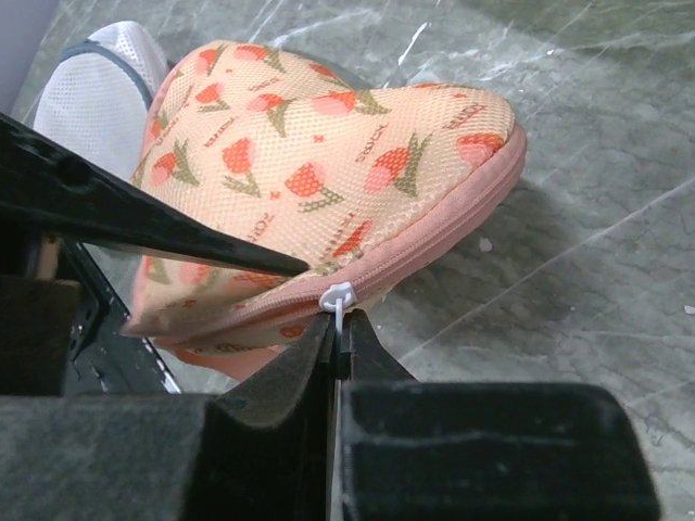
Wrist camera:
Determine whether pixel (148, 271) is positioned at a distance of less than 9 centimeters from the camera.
nope

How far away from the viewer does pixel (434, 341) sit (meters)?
0.265 meters

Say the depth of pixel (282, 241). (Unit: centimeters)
16.0 centimeters

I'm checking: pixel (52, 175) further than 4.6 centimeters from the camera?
yep

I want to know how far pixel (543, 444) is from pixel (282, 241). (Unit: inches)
5.3 inches

